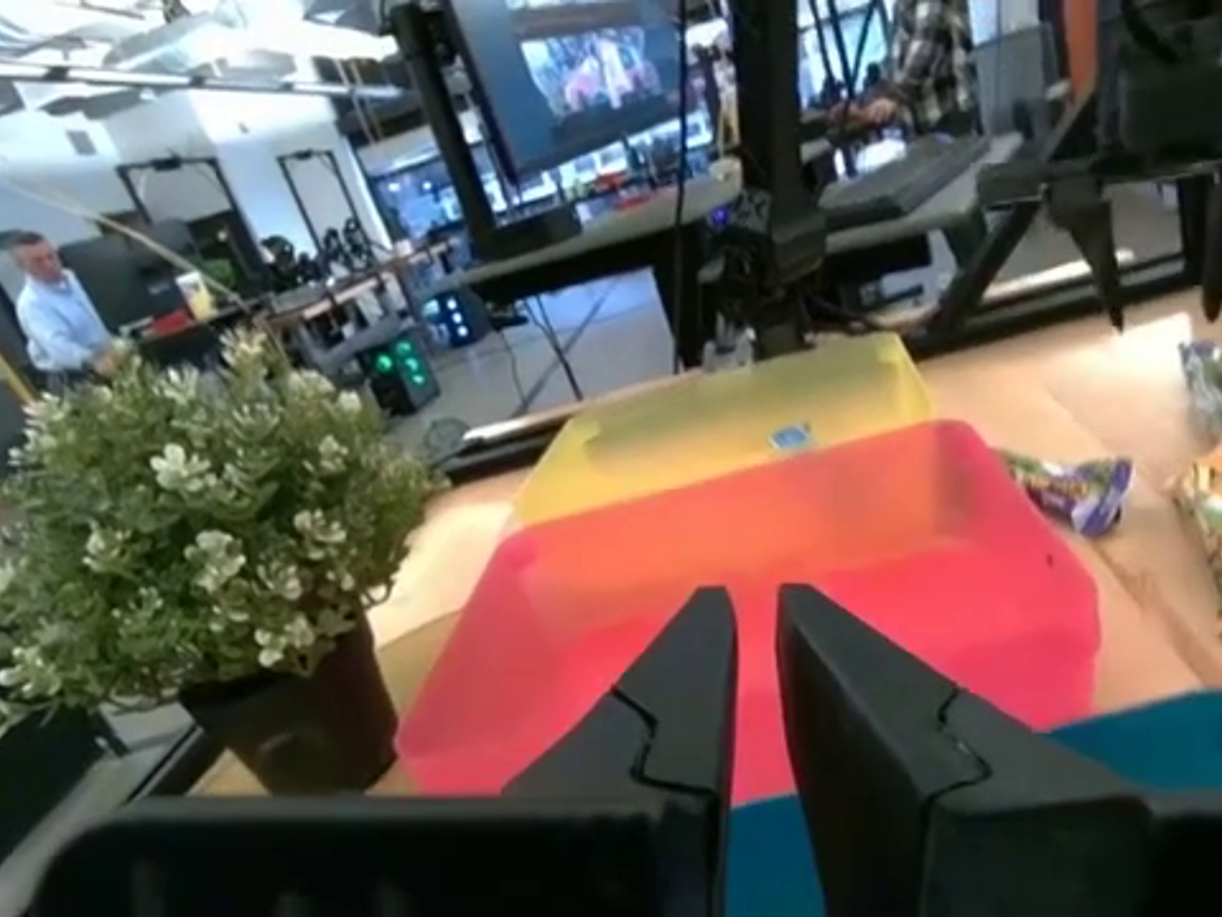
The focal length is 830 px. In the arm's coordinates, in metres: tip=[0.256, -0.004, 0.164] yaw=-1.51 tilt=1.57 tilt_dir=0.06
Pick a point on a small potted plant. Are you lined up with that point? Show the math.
Small potted plant: pixel (215, 495)
Spot straight below the gripper: below the picture
Offset right in the picture ≈ -0.199 m
Offset up in the picture ≈ 0.200 m
Picture right, in the arm's axes = (cos(yaw), sin(yaw)) = (cos(-1.51), sin(-1.51)) = (0.061, -0.998)
Picture up, in the arm's axes = (-sin(yaw), cos(yaw)) = (0.998, 0.061)
Move = offset right × picture right + offset up × picture up = -0.199 × (0.061, -0.998) + 0.200 × (0.998, 0.061) = (0.187, 0.211) m
Goal = tip + move = (0.256, -0.004) + (0.187, 0.211) = (0.443, 0.207) m
Distance to move = √(0.187² + 0.211²) = 0.282 m
Lined up (within 0.02 m)? 0.282 ≥ 0.02, so no
